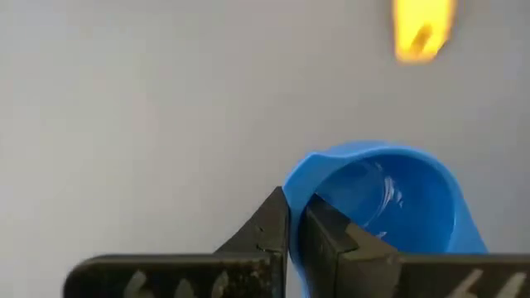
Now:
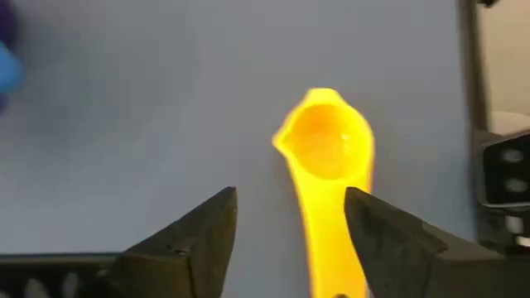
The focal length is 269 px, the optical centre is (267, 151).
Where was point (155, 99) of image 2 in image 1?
out of view
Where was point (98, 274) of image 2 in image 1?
on the gripper
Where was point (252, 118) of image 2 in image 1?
out of view
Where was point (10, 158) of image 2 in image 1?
out of view
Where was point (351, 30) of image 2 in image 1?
out of view
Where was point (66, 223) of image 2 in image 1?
[184, 11]
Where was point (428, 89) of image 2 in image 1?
out of view
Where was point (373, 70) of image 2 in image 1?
out of view
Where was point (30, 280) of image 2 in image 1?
on the gripper
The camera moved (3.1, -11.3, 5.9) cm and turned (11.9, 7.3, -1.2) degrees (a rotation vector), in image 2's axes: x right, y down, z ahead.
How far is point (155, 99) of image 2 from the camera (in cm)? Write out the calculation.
Same point in image 1: out of view, so can't triangulate
Depth: about 18.6 cm
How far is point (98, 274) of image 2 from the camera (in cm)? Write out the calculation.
Same point in image 1: it moves with the camera, so can't triangulate
Depth: about 3.5 cm
